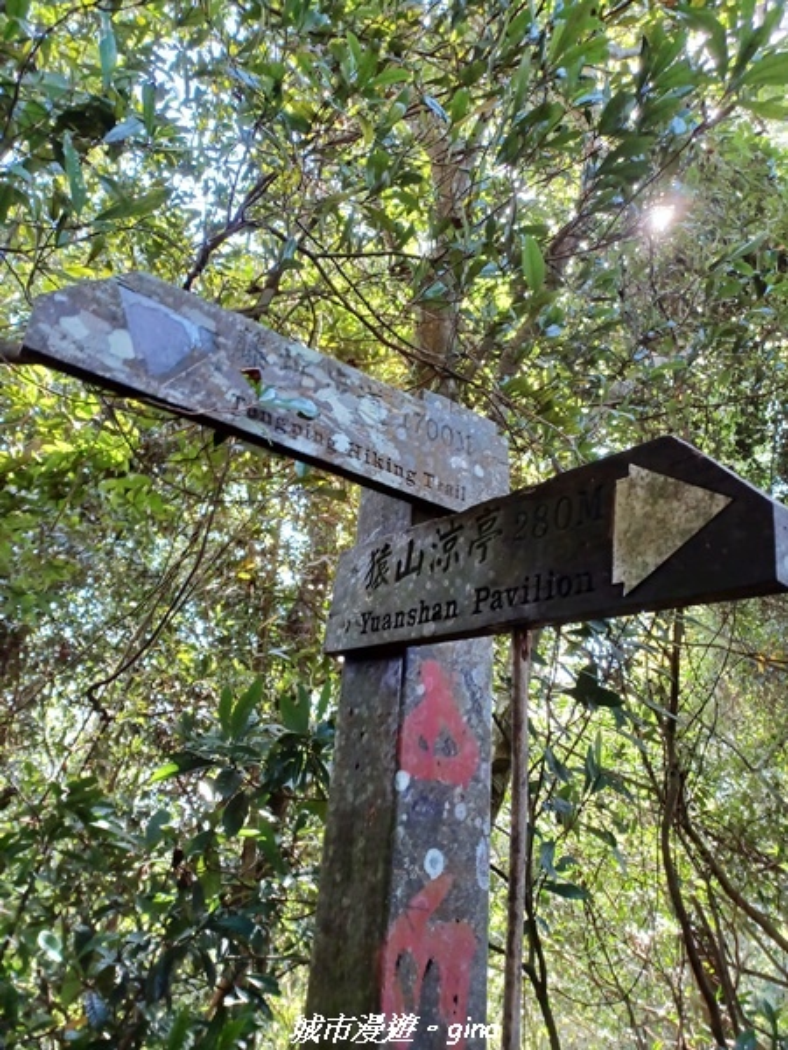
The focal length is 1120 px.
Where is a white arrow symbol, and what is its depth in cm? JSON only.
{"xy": [655, 522], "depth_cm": 114.7}
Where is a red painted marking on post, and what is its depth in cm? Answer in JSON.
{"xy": [426, 956], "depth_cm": 137.8}
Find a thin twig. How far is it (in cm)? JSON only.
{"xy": [515, 837], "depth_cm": 113.1}
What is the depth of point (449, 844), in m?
1.45
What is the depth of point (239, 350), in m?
1.42
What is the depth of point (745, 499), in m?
1.08
